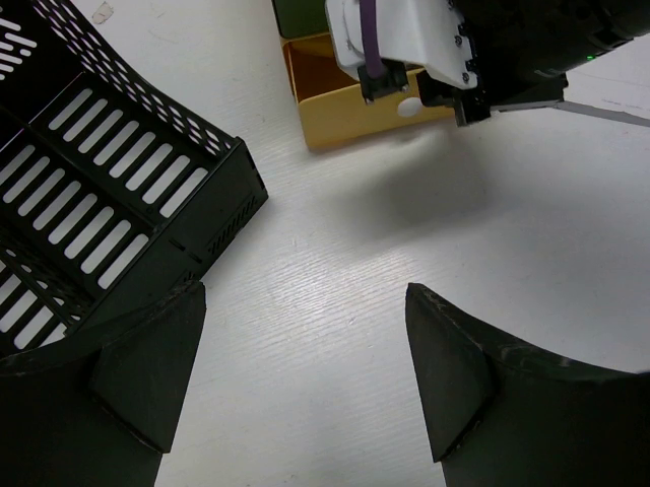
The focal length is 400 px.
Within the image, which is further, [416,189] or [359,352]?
[416,189]

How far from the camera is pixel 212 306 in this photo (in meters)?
0.340

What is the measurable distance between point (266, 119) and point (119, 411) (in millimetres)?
345

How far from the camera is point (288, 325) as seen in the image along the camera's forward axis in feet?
1.083

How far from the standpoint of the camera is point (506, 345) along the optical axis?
8.6 centimetres

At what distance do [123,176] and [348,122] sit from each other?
221 millimetres

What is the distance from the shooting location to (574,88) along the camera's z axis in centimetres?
37.2

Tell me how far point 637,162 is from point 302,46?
0.318m

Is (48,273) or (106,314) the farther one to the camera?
(48,273)

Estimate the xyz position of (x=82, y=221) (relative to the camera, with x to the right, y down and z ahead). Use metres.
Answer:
(-0.219, -0.024, 0.370)

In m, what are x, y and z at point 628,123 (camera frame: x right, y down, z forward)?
(0.283, -0.113, 0.359)

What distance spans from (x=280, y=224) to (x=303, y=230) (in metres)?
0.021

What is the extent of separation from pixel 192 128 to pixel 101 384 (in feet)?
0.943

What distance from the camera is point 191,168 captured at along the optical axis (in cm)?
37.6

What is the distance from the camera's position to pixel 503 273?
32.8 centimetres

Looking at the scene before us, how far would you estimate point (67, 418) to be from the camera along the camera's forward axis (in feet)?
0.227

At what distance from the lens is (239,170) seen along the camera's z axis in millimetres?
296

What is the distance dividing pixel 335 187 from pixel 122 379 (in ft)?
0.965

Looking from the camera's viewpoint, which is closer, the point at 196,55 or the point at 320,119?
the point at 320,119

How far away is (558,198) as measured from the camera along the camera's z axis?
34.3 cm

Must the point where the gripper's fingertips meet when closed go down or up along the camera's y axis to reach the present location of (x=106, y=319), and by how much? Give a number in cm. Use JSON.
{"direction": "down", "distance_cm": 3.0}

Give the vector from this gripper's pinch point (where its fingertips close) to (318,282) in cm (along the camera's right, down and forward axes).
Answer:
(0.6, 1.3, 18.9)

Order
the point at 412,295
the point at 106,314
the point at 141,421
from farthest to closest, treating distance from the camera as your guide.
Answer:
the point at 106,314 → the point at 412,295 → the point at 141,421

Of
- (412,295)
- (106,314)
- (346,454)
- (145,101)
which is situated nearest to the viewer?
(412,295)

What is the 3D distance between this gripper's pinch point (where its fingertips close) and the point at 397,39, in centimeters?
12.8

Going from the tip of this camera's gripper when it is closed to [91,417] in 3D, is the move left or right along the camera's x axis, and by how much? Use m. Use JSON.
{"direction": "left", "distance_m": 0.039}

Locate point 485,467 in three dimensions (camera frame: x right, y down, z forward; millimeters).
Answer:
(34, 44, 80)
